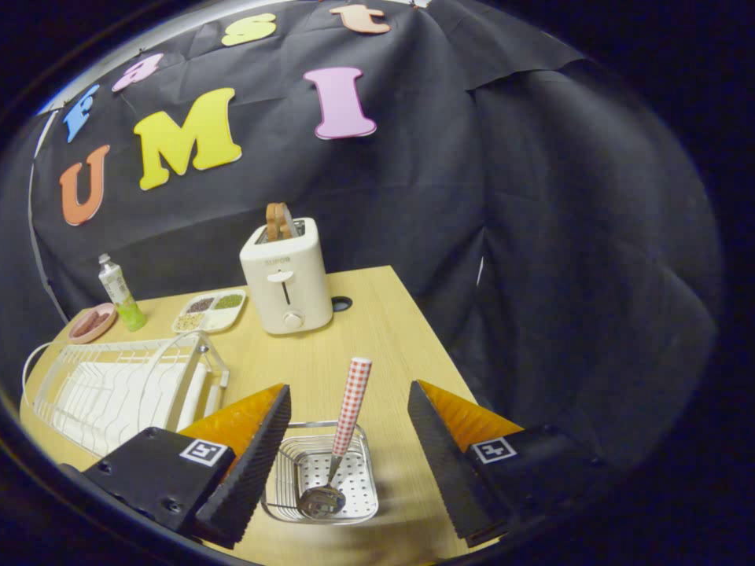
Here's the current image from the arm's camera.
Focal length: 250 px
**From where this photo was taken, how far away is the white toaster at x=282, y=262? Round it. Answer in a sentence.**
Relative to the camera, the white toaster at x=282, y=262 sits at a depth of 34 centimetres.

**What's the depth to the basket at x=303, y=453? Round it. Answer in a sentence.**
Along the camera's viewing axis, the basket at x=303, y=453 is 19 centimetres out.

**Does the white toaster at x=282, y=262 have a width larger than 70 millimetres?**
yes

